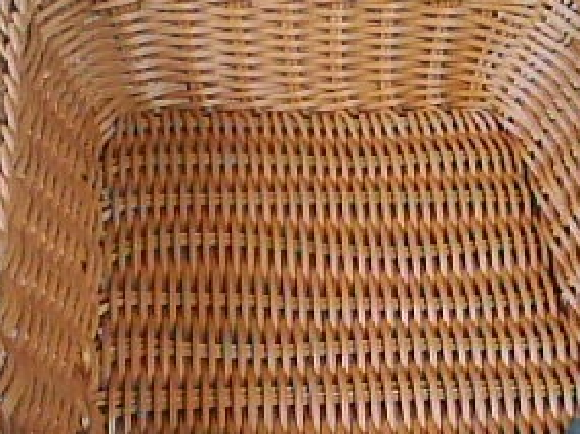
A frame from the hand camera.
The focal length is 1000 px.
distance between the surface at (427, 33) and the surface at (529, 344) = 14.0 cm
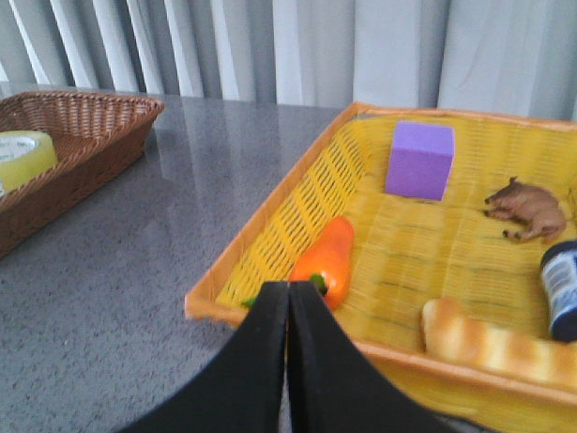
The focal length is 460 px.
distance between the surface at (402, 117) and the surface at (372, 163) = 6.5 cm
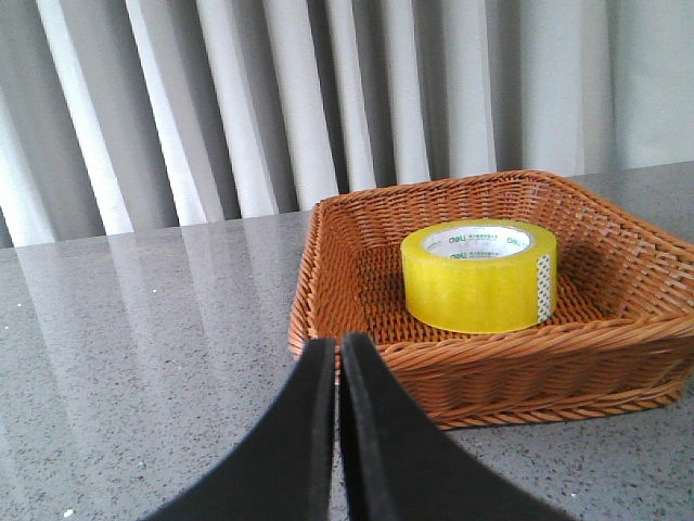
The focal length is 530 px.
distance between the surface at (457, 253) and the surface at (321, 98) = 39.5 cm
